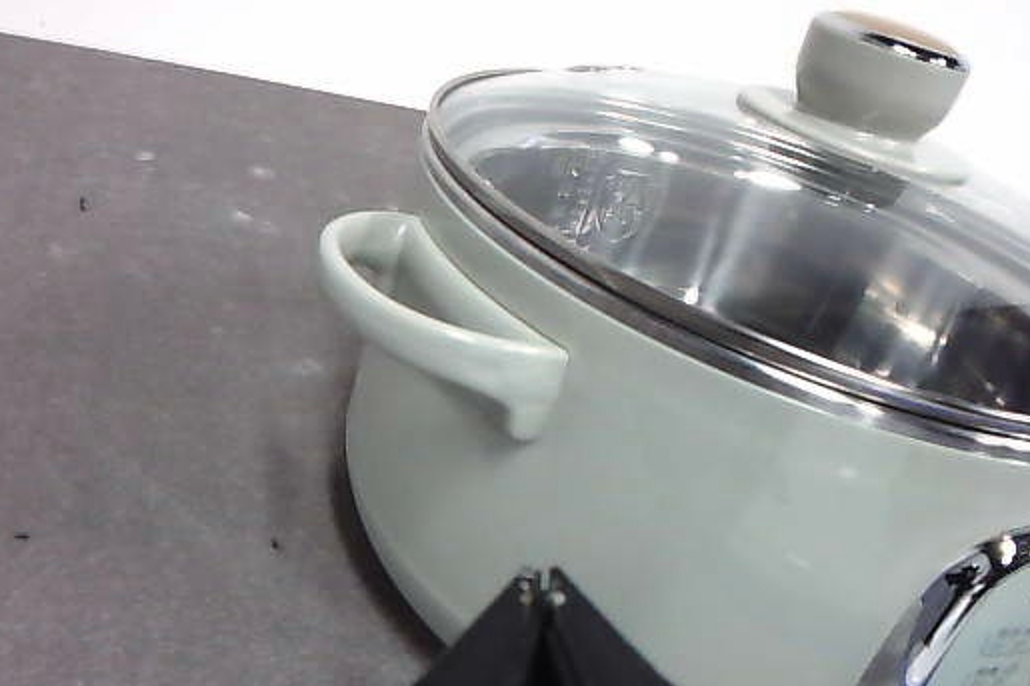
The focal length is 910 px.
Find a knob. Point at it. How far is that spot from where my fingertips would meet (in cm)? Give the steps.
Where the fingertips would meet: at (540, 598), depth ≈ 13.3 cm
Knob: at (875, 75), depth ≈ 24.3 cm
Ahead = object depth − fingertip depth = 24.3 − 13.3 = 11.0 cm
Right of the fingertips ≈ 8.9 cm
Down from the fingertips ≈ -11.7 cm
Total distance = √(ahead² + right² + down²) = √(11.0² + 8.9² + (-11.7)²) = 18.4 cm
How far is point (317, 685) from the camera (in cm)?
25.9
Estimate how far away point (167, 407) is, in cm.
34.2
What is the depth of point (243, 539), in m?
0.297
